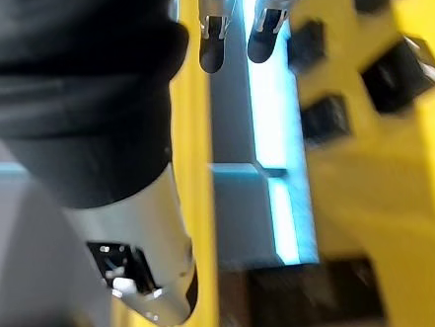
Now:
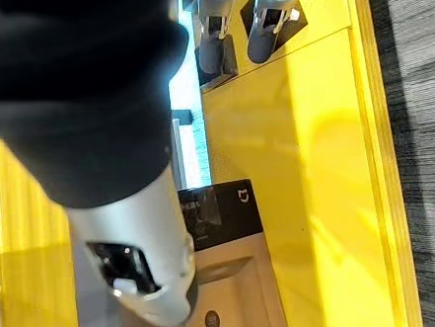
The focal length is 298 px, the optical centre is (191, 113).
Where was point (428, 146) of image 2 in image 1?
out of view
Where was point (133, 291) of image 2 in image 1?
on the gripper
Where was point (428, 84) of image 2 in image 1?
out of view
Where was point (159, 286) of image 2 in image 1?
on the gripper
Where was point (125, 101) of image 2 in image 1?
on the gripper
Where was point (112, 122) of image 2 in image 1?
on the gripper
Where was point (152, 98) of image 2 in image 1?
on the gripper
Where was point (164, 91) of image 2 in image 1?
on the gripper
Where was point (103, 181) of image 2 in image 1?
on the gripper
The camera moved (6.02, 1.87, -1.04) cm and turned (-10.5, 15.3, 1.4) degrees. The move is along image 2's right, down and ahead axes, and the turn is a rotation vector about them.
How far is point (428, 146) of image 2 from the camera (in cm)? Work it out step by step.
Same point in image 1: out of view, so can't triangulate
Depth ≈ 51.9 cm
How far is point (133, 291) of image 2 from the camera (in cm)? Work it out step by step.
Same point in image 1: it moves with the camera, so can't triangulate
Depth ≈ 9.8 cm
